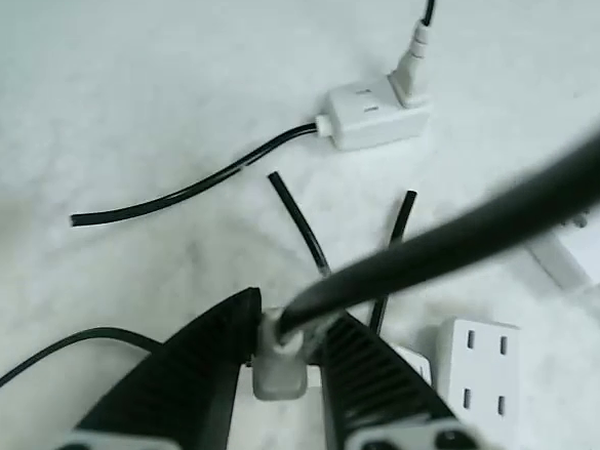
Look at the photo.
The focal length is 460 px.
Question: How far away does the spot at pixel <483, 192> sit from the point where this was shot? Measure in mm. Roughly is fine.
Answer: 232 millimeters

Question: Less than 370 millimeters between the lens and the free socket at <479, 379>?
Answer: yes

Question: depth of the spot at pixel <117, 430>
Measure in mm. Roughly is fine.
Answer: 79 millimeters

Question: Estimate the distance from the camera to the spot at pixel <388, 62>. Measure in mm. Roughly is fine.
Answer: 272 millimeters

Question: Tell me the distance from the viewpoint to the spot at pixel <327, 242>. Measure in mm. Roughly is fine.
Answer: 225 millimeters

